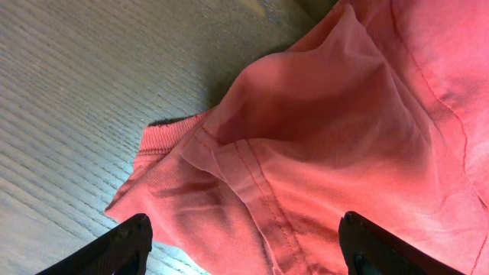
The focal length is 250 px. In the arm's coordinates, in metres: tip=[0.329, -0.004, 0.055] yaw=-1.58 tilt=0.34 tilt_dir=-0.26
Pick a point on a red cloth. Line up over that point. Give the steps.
Red cloth: pixel (344, 130)
Going straight down, the gripper lands at: (237, 183)
Gap right in the picture ≈ 0.060 m
Gap up in the picture ≈ 0.033 m
Picture right, in the arm's axes = (cos(yaw), sin(yaw)) = (cos(-1.58), sin(-1.58)) = (-0.009, -1.000)
Picture up, in the arm's axes = (-sin(yaw), cos(yaw)) = (1.000, -0.009)
Move = gap right × picture right + gap up × picture up = 0.060 × (-0.009, -1.000) + 0.033 × (1.000, -0.009) = (0.032, -0.060) m
Goal = tip + move = (0.329, -0.004) + (0.032, -0.060) = (0.361, -0.064) m
Length of the move = √(0.032² + (-0.060)²) = 0.068 m
Lined up before the move (within 0.02 m)? 0.068 ≥ 0.02, so no
